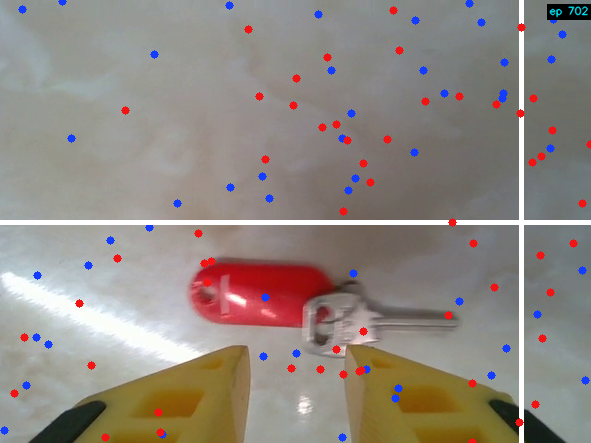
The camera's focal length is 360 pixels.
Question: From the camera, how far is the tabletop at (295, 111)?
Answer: 11.5 cm

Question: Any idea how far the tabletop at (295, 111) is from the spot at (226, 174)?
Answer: 3.0 cm

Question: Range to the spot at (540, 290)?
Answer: 12.5 cm

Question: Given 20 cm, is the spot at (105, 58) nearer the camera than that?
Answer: Yes

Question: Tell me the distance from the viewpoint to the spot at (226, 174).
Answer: 11.9 cm

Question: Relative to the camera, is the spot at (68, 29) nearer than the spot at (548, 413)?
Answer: Yes

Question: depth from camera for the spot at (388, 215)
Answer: 12.1 cm

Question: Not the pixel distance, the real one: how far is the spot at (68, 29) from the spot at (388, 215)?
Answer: 11.7 cm

